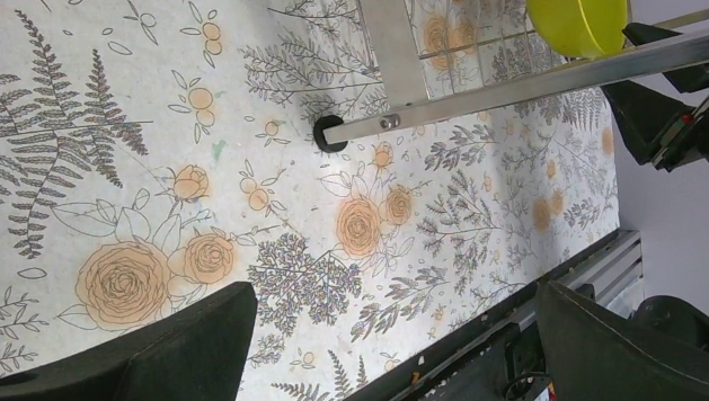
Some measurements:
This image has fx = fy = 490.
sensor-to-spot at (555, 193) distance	52 cm.
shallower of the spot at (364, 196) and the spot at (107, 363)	The spot at (107, 363).
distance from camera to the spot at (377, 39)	27 cm.
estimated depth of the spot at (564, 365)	12 cm.
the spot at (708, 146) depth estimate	34 cm.
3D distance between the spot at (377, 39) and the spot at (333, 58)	5 cm.
